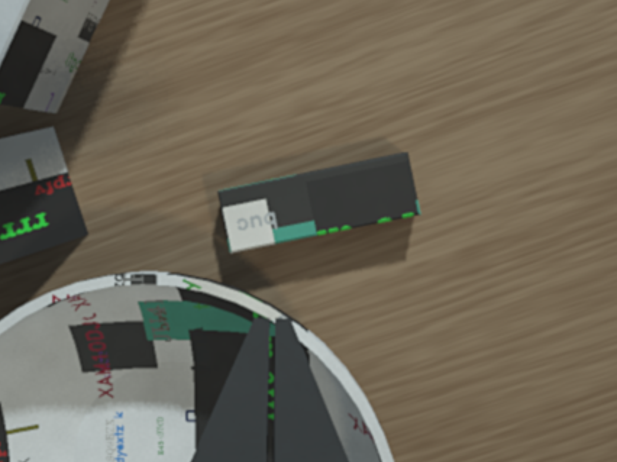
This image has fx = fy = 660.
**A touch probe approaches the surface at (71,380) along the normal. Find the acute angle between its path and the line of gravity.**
Around 30 degrees.

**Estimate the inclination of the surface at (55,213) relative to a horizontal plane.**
Around 39 degrees.

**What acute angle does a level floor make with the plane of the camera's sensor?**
Around 7 degrees.

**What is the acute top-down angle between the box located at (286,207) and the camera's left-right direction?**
Around 12 degrees.

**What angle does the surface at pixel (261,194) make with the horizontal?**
Around 0 degrees.

